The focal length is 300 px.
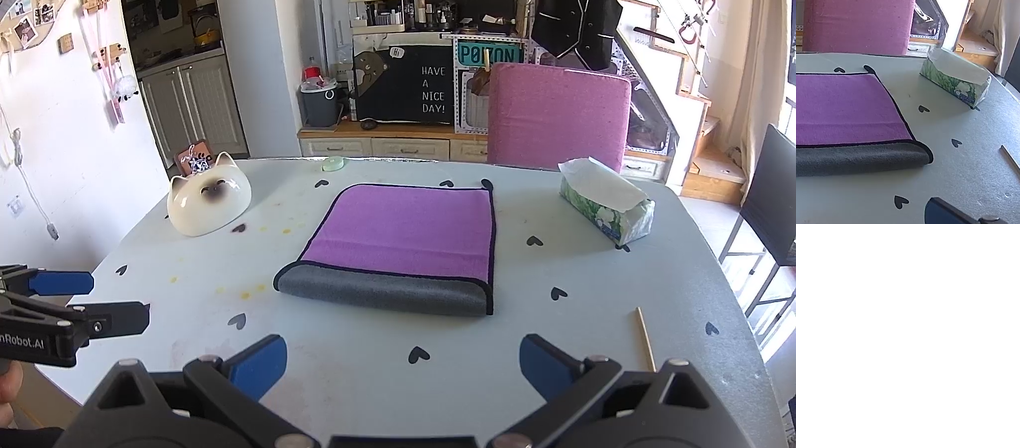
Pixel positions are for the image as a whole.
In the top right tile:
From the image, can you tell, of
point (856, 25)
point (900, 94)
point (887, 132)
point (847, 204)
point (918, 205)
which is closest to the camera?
point (847, 204)

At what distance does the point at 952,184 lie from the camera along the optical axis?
20.83 inches

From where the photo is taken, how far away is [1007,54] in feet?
9.91

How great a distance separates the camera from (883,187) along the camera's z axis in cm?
47.3

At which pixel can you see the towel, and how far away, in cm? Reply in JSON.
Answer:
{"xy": [832, 118], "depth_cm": 56.6}

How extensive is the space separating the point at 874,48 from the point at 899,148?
165.0 cm

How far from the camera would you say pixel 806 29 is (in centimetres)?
183.5

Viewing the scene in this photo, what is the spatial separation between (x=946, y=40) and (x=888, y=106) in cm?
214.2

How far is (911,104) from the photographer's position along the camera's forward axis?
2.281 feet

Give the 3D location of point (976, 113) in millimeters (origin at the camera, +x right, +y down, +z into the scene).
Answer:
(176, 3, 755)

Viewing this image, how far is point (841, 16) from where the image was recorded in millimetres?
1844

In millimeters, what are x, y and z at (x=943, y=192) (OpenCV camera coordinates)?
(64, 136, 503)

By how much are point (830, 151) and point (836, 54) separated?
395 mm

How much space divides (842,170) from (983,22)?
10.352 ft

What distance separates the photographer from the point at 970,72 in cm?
76.1

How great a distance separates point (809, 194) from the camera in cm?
41.5

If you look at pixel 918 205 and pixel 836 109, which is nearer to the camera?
pixel 918 205

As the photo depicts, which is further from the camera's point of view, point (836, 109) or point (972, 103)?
point (972, 103)
